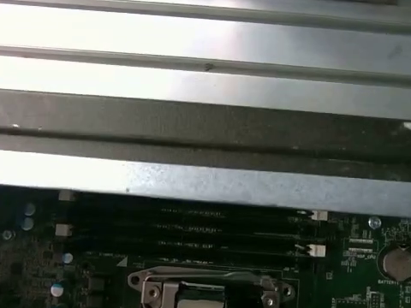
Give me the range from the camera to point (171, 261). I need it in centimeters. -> Point (171, 261) sits about 20.8 cm away.
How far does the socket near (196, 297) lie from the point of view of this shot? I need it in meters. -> About 0.198 m from the camera.
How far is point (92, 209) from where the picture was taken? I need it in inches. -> Estimated at 8.4 in.
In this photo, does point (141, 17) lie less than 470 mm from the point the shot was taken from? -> Yes.
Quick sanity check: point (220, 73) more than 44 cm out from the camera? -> No.
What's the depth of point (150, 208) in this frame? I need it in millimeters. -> It's about 213 mm away.
